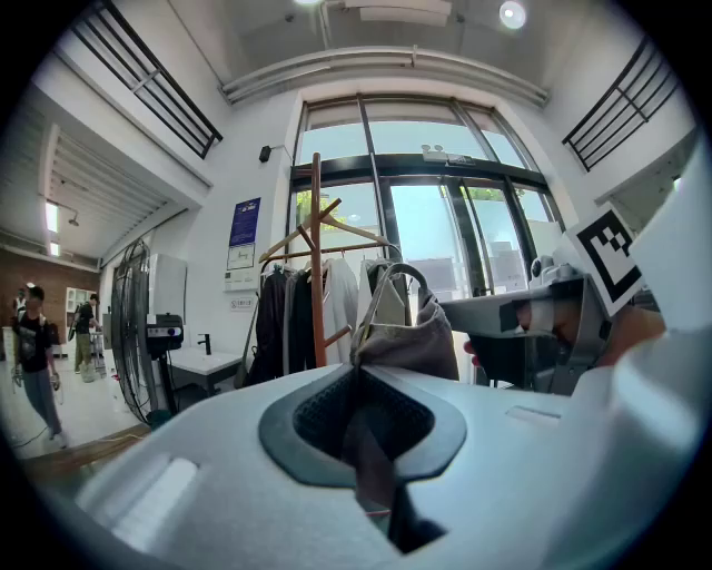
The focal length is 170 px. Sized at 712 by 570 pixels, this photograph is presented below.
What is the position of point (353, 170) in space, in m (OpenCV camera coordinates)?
(-0.009, -1.142, 1.482)

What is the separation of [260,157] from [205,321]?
1.619 meters

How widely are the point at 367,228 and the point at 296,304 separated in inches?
39.60

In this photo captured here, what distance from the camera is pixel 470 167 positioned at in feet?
4.608

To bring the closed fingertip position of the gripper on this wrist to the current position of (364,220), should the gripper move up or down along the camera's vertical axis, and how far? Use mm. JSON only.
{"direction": "up", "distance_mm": 667}

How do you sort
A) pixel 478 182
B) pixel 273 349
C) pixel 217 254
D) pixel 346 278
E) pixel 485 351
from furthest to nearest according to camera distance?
1. pixel 478 182
2. pixel 217 254
3. pixel 346 278
4. pixel 273 349
5. pixel 485 351

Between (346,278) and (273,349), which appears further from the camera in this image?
(346,278)

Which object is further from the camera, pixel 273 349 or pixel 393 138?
pixel 393 138

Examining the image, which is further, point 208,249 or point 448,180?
point 448,180

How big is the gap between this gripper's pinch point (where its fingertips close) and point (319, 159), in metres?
0.690

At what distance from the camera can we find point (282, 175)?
1.360 metres

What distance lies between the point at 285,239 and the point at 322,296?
228mm

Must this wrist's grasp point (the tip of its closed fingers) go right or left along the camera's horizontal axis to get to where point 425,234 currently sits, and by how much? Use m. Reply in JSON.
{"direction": "right", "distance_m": 0.645}

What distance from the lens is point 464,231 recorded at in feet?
4.538

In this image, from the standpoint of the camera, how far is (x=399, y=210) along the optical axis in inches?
58.20

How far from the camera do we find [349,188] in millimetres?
1588

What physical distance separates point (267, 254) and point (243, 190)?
1339 mm

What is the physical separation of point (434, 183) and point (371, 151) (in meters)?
0.745

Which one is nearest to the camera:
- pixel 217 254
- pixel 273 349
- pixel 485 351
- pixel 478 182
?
pixel 485 351

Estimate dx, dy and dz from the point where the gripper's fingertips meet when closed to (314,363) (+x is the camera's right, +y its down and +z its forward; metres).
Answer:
(-0.235, 0.392, 0.785)

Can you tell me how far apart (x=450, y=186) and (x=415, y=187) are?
0.373 meters

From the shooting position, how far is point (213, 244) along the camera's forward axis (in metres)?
1.251

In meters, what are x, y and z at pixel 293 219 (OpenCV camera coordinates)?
(-0.595, -0.642, 1.527)

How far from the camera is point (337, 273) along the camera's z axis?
0.910m

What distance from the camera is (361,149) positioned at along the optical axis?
1566 millimetres

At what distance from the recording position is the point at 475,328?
0.396 feet

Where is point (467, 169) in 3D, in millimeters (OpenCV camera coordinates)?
(1252, -1278, 1425)
